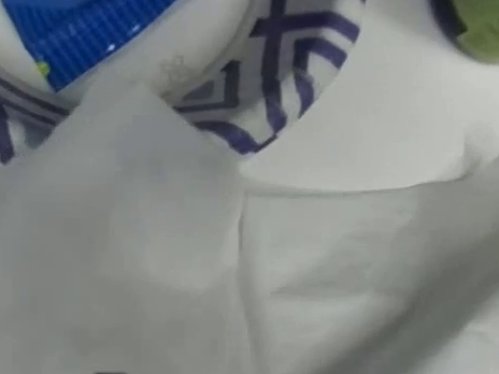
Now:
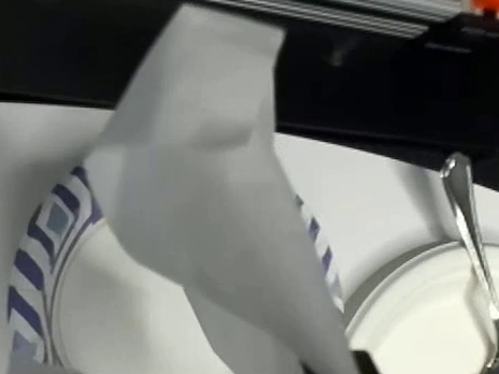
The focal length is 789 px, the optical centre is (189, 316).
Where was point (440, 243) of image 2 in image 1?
out of view
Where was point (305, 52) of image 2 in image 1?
out of view
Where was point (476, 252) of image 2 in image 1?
out of view
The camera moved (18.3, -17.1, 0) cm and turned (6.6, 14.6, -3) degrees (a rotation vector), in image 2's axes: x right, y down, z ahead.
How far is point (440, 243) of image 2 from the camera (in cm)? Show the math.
In image 1: out of view, so can't triangulate
Estimated depth ≈ 41.9 cm
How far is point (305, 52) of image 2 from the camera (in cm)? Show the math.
In image 1: out of view, so can't triangulate
Estimated depth ≈ 39.1 cm
